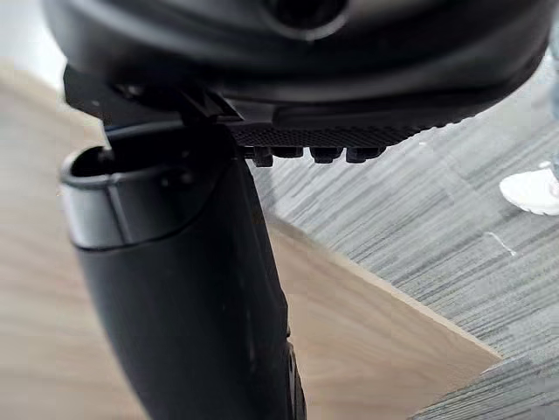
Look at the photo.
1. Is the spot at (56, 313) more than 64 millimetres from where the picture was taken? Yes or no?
Yes.
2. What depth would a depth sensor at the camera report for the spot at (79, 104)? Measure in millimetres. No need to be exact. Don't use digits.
Fifty-three millimetres.
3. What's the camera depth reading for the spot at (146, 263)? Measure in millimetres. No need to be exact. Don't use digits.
Forty-nine millimetres.
